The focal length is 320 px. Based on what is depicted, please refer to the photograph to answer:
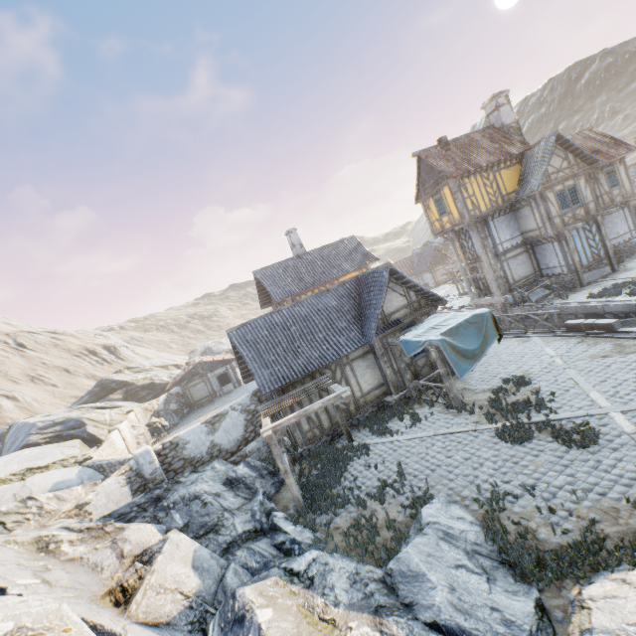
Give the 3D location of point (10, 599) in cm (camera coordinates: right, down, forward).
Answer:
(-470, 431, 486)

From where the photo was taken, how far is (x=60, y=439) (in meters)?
24.7

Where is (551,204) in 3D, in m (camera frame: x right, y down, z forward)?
(15.21, -7.42, 20.75)

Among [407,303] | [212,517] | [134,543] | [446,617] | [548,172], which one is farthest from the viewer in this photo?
[548,172]

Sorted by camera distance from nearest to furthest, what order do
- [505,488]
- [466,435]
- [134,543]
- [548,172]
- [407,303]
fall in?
1. [505,488]
2. [134,543]
3. [466,435]
4. [407,303]
5. [548,172]

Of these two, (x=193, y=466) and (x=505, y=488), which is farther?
(x=193, y=466)

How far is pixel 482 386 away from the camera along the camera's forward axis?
13703mm

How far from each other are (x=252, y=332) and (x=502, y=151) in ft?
70.0

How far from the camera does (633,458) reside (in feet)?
24.5

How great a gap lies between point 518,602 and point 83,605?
25.5 feet

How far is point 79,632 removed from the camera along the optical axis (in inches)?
187

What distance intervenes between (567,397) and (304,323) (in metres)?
10.6

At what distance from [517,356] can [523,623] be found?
12211 mm

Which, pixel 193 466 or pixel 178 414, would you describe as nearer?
pixel 193 466

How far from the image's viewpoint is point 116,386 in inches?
1631

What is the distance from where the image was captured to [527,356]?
1470 centimetres

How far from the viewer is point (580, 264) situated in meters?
21.3

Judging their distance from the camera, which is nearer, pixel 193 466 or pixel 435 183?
pixel 193 466

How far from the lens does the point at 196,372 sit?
34312mm

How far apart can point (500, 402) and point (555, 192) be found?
17067 millimetres

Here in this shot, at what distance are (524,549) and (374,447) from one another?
6.39m

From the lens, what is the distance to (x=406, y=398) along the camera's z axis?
49.9ft

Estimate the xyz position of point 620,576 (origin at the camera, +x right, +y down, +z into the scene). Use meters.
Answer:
(5.05, 4.32, 5.31)
